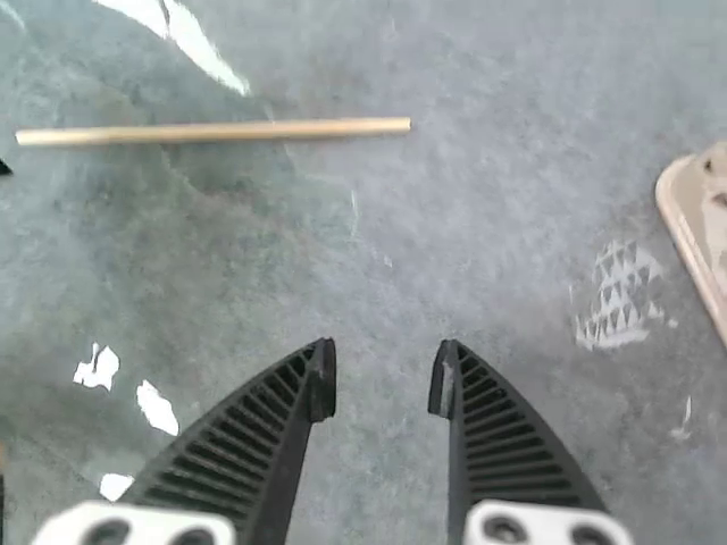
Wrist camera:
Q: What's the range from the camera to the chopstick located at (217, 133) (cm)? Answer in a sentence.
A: The chopstick located at (217, 133) appears at a camera distance of 26.0 cm.
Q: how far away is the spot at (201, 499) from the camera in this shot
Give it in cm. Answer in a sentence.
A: Relative to the camera, the spot at (201, 499) sits at a depth of 8.1 cm.
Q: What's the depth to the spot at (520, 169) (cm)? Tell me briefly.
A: The camera depth at the spot at (520, 169) is 25.7 cm.
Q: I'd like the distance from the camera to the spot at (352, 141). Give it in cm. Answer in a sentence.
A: The estimated depth of the spot at (352, 141) from the camera is 26.0 cm.
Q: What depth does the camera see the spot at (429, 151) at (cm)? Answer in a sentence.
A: Measured from the camera, the spot at (429, 151) is 25.9 cm away.
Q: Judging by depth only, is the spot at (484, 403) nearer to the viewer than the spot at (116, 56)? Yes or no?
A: Yes.
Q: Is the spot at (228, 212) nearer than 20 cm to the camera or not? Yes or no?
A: No.
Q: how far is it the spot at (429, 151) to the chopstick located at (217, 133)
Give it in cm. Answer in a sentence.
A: Between the spot at (429, 151) and the chopstick located at (217, 133), the distance is 10.8 cm.
